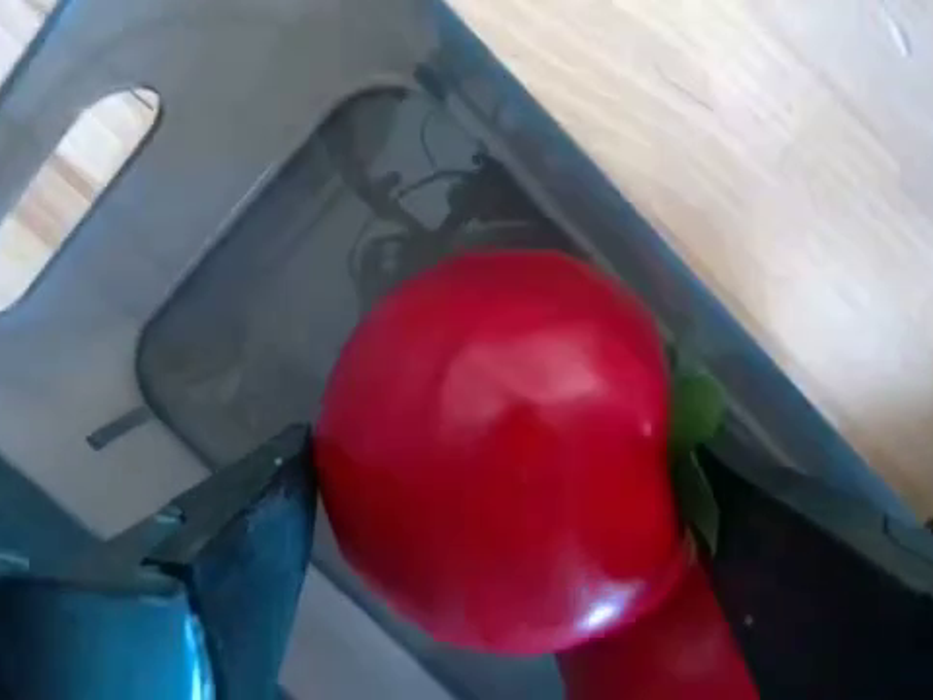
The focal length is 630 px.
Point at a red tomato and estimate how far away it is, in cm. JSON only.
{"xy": [494, 448], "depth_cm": 8.8}
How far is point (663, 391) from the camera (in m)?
0.096
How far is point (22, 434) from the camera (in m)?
0.197
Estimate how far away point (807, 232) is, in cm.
15.2
